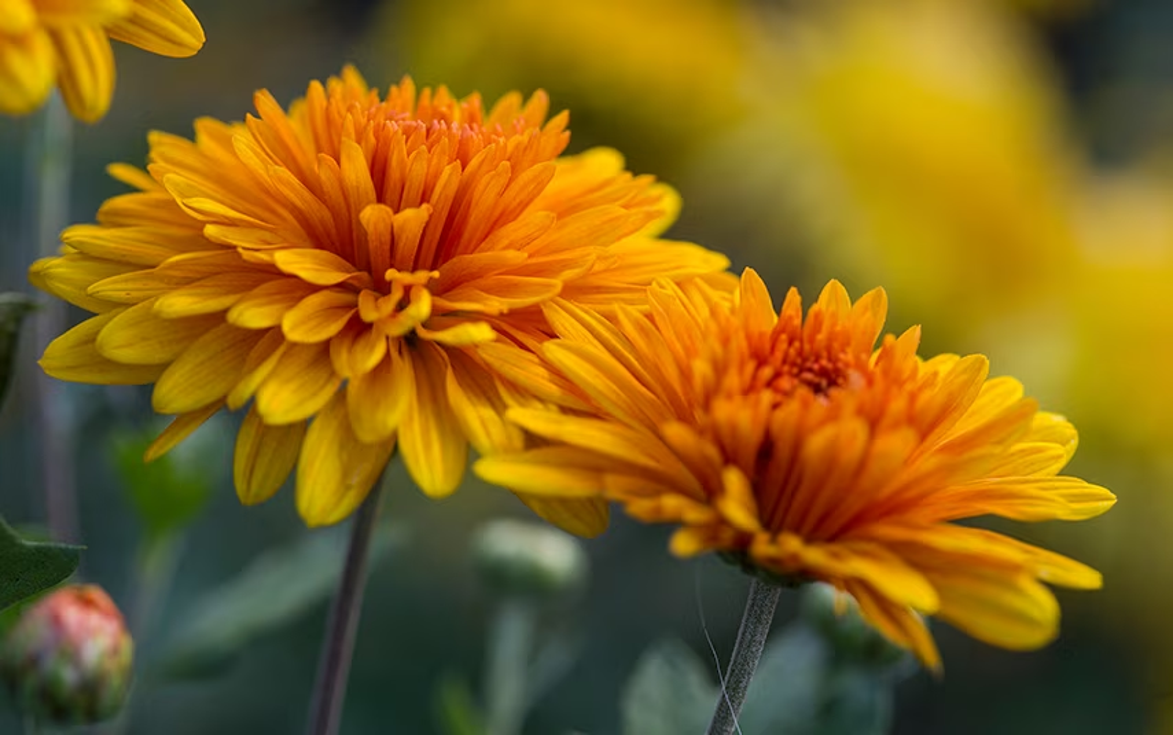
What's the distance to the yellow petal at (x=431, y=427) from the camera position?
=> 19.4 cm
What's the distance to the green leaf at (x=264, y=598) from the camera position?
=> 26.3 cm
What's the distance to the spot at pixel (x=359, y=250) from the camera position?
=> 20.3 cm
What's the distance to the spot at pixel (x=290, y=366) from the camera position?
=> 19.3 cm
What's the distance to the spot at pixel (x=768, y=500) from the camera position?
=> 18.5 cm
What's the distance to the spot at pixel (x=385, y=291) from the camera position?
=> 20.3 cm
